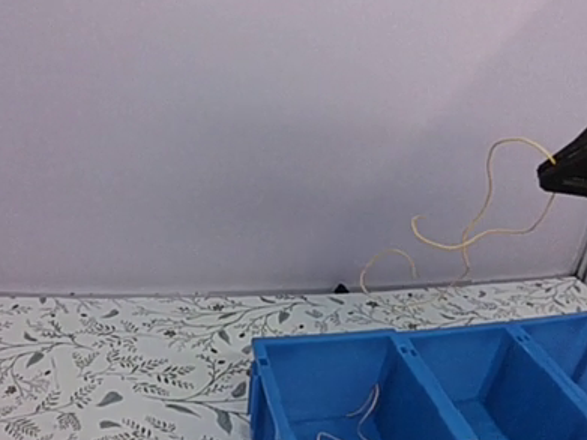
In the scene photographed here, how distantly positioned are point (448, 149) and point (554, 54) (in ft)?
0.864

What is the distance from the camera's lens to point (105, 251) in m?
0.708

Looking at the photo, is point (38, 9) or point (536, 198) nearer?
point (38, 9)

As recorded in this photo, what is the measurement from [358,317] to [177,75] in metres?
0.426

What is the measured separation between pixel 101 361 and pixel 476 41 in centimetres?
69.6

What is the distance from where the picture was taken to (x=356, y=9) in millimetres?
658

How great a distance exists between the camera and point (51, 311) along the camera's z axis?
648 mm

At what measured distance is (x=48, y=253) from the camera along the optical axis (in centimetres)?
68.6

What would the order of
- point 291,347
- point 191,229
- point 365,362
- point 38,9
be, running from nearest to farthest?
point 291,347 < point 365,362 < point 38,9 < point 191,229

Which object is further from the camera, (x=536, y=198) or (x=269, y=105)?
(x=536, y=198)

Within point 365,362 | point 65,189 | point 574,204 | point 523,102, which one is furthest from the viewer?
point 574,204

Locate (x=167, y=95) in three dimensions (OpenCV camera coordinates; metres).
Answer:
(-0.165, -0.162, 0.642)

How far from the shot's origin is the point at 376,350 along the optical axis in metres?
0.513

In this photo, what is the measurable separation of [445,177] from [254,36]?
383 millimetres

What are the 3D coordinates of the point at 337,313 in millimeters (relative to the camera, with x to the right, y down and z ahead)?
(64, 138, 749)

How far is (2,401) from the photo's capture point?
48.0cm

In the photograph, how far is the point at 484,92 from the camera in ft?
2.502

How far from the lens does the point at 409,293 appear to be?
826 millimetres

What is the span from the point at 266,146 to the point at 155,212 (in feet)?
0.596

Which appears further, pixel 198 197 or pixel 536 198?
pixel 536 198

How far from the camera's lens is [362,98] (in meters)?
0.716

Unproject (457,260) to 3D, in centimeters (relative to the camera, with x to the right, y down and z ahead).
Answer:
(29.5, 7.4, 89.0)

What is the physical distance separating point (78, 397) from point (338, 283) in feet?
1.511
